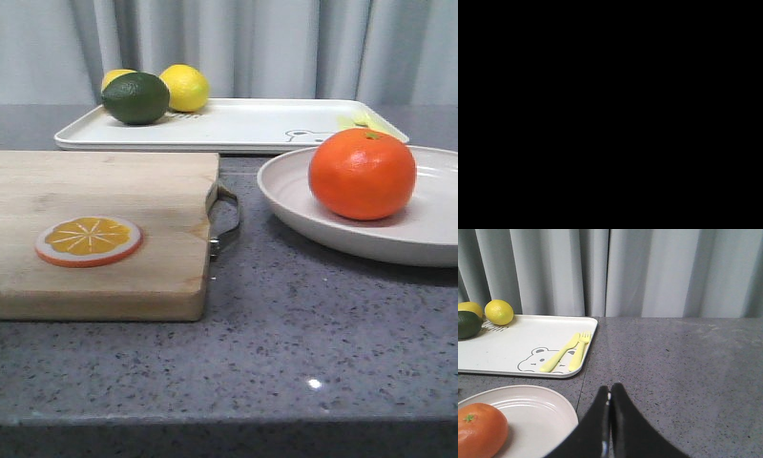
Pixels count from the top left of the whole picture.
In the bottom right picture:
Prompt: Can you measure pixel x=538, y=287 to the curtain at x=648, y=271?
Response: Close to 12.7 inches.

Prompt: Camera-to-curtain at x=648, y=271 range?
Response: I'd say 26.0 inches.

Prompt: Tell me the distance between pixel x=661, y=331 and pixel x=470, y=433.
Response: It comes to 18.3 inches.

